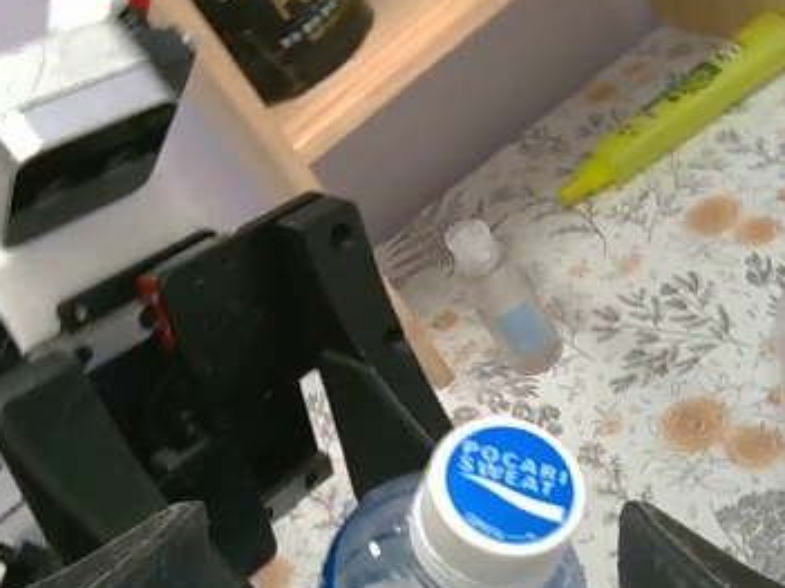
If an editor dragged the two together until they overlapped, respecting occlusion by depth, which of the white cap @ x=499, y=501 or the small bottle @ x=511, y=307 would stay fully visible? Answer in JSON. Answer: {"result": "the white cap"}
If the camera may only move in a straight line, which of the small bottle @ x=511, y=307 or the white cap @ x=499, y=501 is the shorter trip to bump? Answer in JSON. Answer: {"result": "the white cap"}
